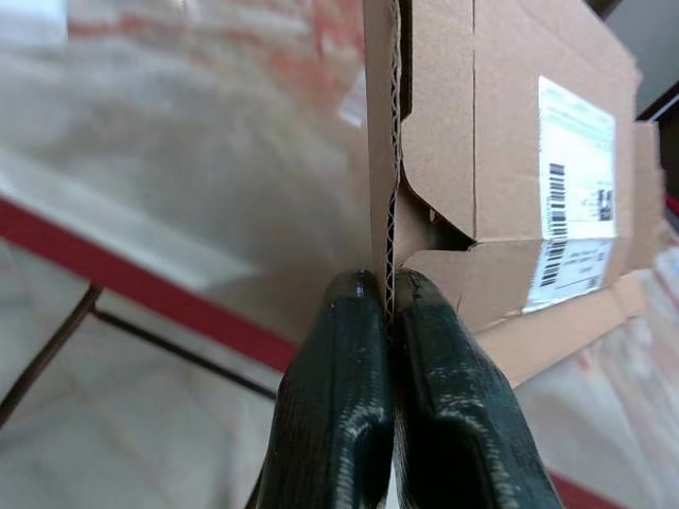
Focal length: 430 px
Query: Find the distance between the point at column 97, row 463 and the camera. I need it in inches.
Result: 30.6 inches.
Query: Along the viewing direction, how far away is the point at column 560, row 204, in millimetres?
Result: 159 millimetres.
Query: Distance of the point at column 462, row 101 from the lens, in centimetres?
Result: 11.9 centimetres.
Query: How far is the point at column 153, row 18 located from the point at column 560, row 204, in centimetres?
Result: 20.0 centimetres.
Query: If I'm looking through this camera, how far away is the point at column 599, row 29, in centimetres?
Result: 19.5 centimetres.
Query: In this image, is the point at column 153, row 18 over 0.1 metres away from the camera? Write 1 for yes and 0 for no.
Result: 1
